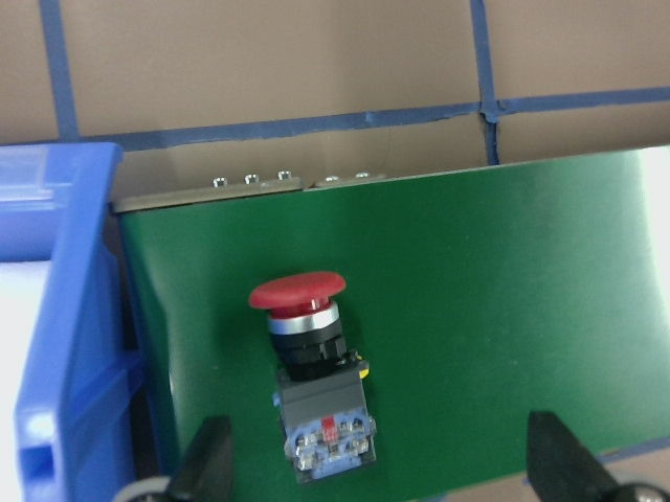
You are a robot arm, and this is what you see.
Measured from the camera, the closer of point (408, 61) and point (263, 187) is point (263, 187).
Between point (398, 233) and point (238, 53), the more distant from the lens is point (238, 53).
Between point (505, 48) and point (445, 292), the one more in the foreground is point (445, 292).
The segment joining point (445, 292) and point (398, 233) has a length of 0.036 m.
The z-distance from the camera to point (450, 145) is 0.305 m.
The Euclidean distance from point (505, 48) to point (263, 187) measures 0.200 m.
